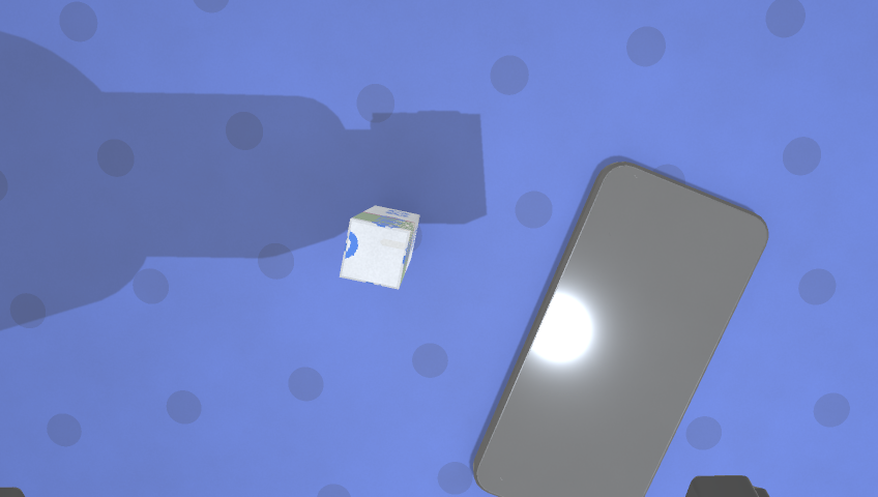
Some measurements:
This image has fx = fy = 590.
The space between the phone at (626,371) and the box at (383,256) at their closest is 6.1 centimeters.
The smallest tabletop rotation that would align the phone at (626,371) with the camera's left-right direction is 68°.
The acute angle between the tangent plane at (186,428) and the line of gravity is 90°.
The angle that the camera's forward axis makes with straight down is 8°.
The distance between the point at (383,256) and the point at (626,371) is 13.1 centimeters.
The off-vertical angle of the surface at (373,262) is 90°.
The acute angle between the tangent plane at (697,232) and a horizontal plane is 0°.
